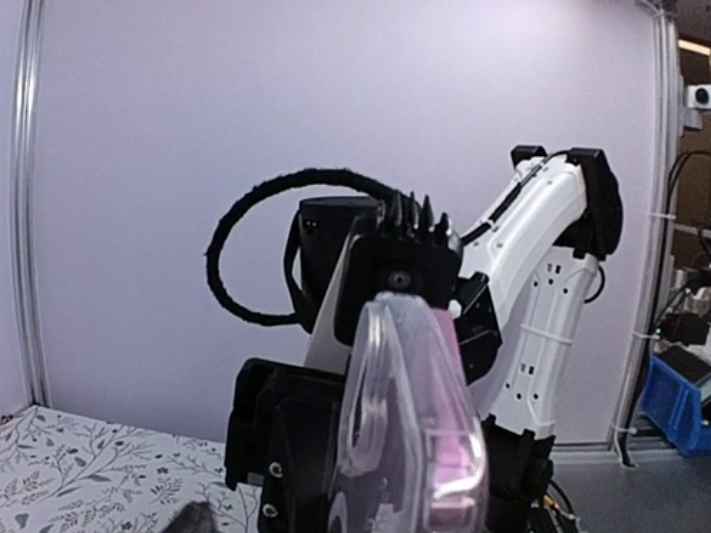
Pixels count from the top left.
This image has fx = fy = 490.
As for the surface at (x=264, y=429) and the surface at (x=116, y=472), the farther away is the surface at (x=116, y=472).
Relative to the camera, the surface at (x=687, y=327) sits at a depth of 1100 mm.
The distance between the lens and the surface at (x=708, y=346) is 1078 mm.
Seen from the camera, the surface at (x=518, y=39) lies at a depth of 626 mm.
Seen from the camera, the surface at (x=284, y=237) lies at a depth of 687 mm.
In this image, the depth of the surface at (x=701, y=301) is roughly 1072 mm.
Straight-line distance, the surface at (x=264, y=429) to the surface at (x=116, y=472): 518 mm.
